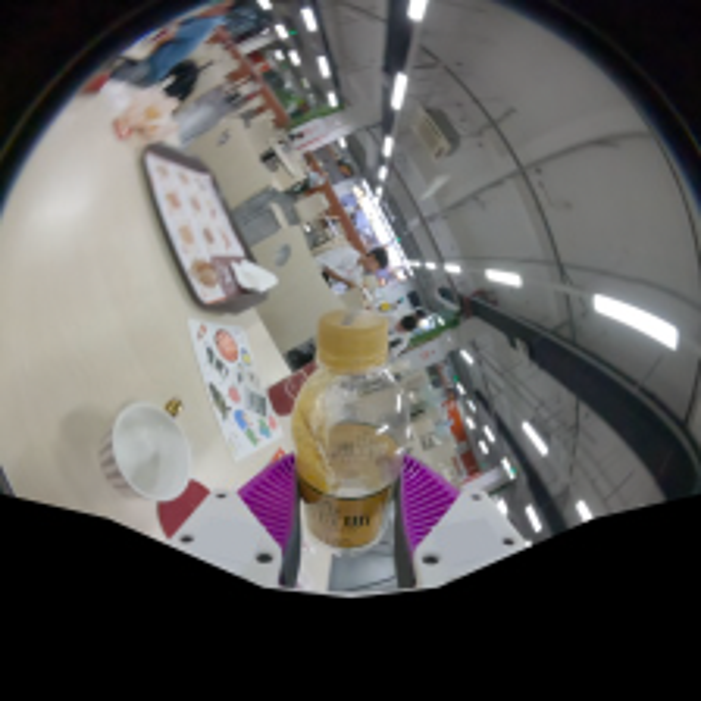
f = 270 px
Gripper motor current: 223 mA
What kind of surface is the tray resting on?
A pale tabletop

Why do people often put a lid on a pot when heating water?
A lid keeps heat in, so the water boils sooner.

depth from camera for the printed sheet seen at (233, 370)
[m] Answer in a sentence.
Its depth is about 0.396m.

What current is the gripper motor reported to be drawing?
The gripper motor is drawing 223 mA.

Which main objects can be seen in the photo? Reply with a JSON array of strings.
["bottle", "cup", "tray", "sheet with colourful pictures", "ceiling lights", "gripper fingers"]

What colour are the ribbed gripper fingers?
The ribbed gripper fingers are purple.

